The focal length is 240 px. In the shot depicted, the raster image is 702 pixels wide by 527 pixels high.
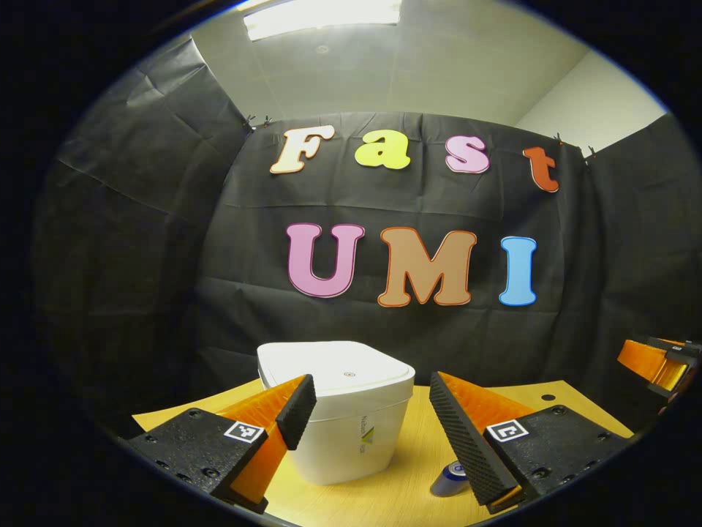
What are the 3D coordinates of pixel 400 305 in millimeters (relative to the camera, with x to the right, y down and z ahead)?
(160, 157, 732)

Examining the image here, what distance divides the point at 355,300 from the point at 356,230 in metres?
0.269

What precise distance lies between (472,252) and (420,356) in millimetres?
437

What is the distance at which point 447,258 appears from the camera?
2.323 ft

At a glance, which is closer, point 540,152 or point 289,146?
point 540,152

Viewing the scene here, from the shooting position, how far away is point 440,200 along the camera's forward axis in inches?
28.94

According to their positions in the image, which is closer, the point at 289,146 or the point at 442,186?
the point at 442,186

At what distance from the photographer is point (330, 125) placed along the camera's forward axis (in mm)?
901

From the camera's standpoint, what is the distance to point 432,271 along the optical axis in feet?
2.349

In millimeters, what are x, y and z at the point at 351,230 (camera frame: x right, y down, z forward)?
(0, -130, 787)

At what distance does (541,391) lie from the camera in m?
0.452

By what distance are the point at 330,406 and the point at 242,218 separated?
892 mm

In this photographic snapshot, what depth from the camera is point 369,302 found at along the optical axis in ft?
2.493

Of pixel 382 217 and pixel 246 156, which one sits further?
pixel 246 156

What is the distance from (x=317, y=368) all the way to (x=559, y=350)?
86.0 cm

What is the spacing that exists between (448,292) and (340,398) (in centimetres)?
58.6

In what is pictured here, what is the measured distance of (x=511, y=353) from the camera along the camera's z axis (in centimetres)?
60.1

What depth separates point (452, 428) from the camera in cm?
8.1

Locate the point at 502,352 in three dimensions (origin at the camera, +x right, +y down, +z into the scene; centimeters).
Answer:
(50.9, 35.0, 61.3)

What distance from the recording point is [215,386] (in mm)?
799

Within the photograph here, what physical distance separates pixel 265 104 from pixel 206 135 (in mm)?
1458
